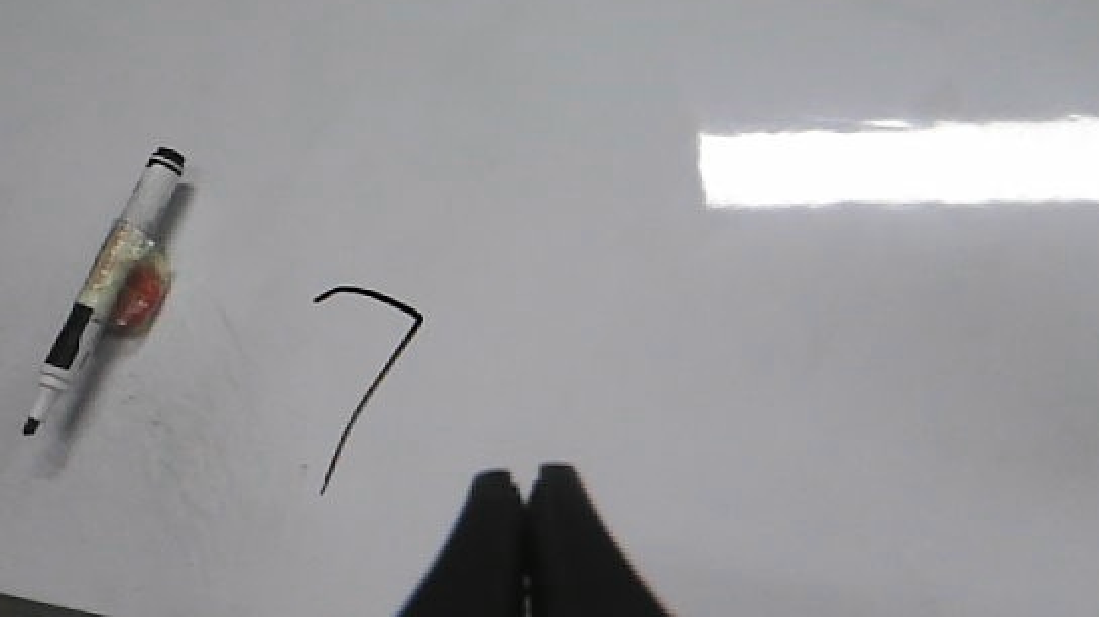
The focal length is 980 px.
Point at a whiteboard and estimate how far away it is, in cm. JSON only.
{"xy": [438, 47], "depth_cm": 45.5}
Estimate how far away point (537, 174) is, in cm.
41.2
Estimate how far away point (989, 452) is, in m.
0.316
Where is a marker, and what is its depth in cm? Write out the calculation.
Pixel: (128, 242)
Edge pixels: (25, 432), (177, 154)
Size in the image = sqrt((177 - 25)**2 + (432 - 154)**2) = 317 px
True size ~ 13.6 cm
Depth = focal length * true size / size in the image = 980 * 13.6 / 317 = 42.0 cm
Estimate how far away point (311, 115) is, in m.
0.464
